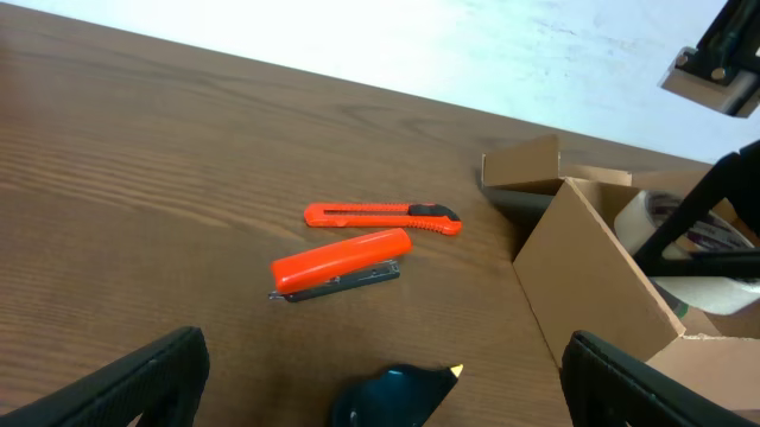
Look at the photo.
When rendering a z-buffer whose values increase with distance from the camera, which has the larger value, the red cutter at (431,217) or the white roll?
the red cutter
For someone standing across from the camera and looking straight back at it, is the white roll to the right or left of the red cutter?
left
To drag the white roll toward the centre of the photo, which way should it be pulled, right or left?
left
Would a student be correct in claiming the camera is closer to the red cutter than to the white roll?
no
